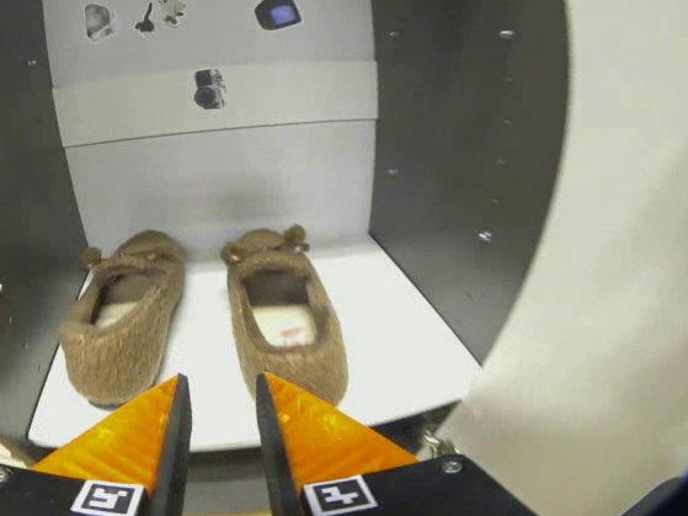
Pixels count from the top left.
Compute the depth of the spot at pixel x=63, y=420 in camera coordinates. Around 8.6 in
Guess how far the spot at pixel x=182, y=249 is from the lens. Around 17.4 in
depth of the spot at pixel x=51, y=358 Around 10.3 in
Tell me the distance from the viewpoint to the spot at pixel x=479, y=180. Around 11.2 in
Range to the spot at pixel x=20, y=342? Around 8.4 in
Find the distance between the spot at pixel x=124, y=510 and the camera. Around 2.3 in
Does the spot at pixel x=47, y=240 sit beyond the 20 in mark from the camera? Yes or no? No
Let me check the distance from the spot at pixel x=479, y=180 to the spot at pixel x=20, y=342. Around 14.2 in
